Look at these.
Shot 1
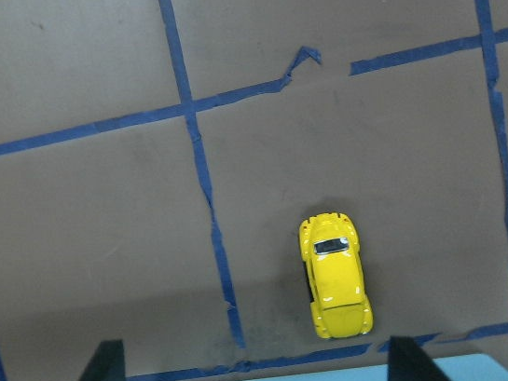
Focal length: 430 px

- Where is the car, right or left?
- Right.
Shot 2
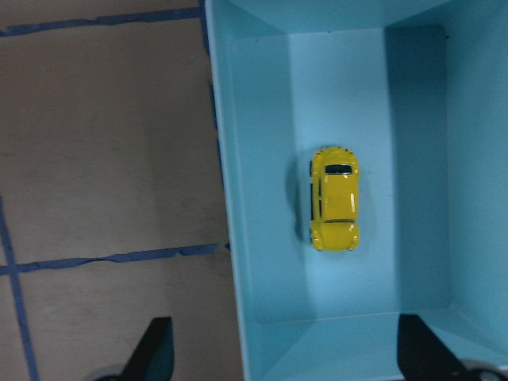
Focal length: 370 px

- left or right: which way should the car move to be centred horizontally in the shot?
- Left.
